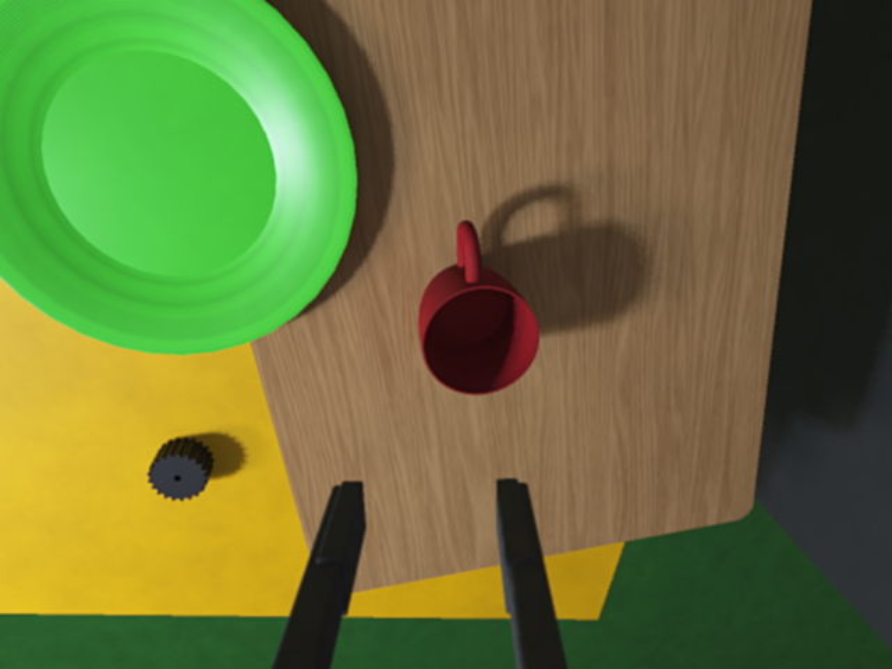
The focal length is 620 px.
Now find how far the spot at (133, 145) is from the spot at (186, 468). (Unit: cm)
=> 22.3 centimeters
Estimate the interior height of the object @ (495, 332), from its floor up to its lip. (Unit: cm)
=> 6.3 centimeters
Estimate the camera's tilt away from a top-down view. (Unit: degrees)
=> 25°
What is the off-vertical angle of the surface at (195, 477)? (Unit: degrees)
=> 89°
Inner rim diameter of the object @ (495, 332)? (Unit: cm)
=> 7.2 centimeters
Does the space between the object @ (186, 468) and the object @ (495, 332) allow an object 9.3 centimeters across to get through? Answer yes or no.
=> yes
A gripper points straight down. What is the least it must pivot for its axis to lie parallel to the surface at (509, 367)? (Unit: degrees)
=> 1°
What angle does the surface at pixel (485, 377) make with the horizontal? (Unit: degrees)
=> 88°
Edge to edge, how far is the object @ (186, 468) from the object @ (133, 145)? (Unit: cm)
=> 7.8 centimeters
